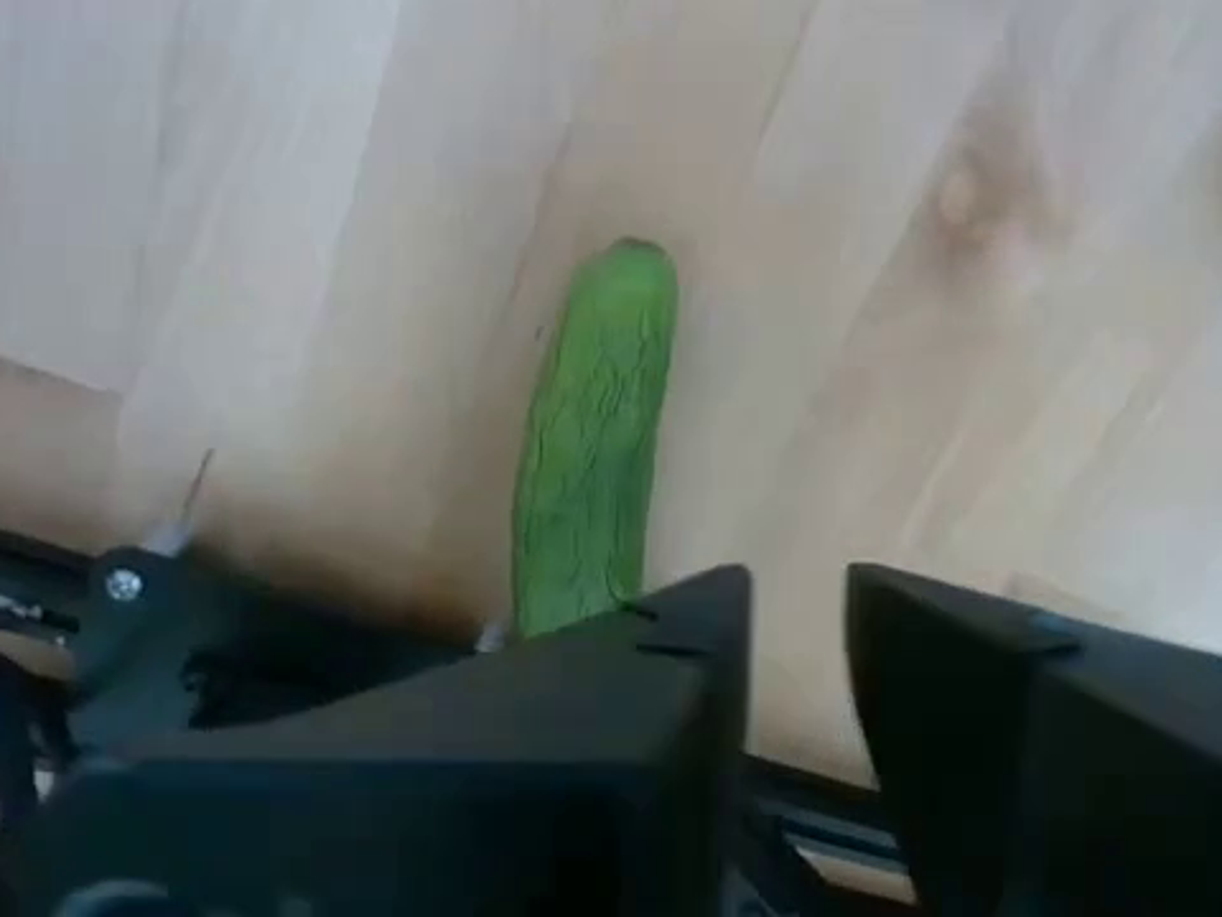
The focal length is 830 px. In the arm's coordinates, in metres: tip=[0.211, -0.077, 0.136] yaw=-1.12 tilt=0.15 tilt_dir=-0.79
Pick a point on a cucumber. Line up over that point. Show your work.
Cucumber: at (602, 385)
Spot straight below the gripper: (691, 390)
Gap right in the image ≈ -0.026 m
Gap up in the image ≈ 0.008 m
Image right, in the arm's axes = (cos(yaw), sin(yaw)) = (cos(-1.12), sin(-1.12)) = (0.436, -0.900)
Image up, in the arm's axes = (-sin(yaw), cos(yaw)) = (0.900, 0.436)
Move = gap right · image right + gap up · image up = -0.026 · (0.436, -0.900) + 0.008 · (0.900, 0.436) = (-0.004, 0.027) m
New position = tip + move = (0.211, -0.077) + (-0.004, 0.027) = (0.207, -0.050) m
Length of the move = √((-0.004)² + 0.027²) = 0.027 m
Already lined up (within 0.02 m)? 0.027 ≥ 0.02, so no
